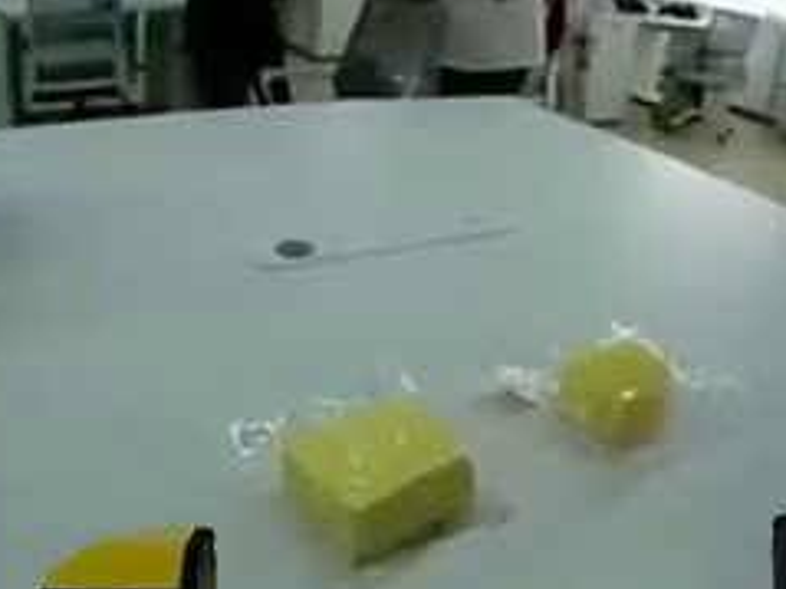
If the square yellow silicone block at (x=383, y=472) and the round yellow silicone block at (x=616, y=386) traded places in a tray, with the square yellow silicone block at (x=383, y=472) moving to where the round yellow silicone block at (x=616, y=386) is, which way in the image would the square yellow silicone block at (x=383, y=472) move, left or right?

Right

If the column index for the round yellow silicone block at (x=616, y=386) were accidentally copied from the square yellow silicone block at (x=383, y=472), would it be too small or too large, with columns numbered left to right?

Too small

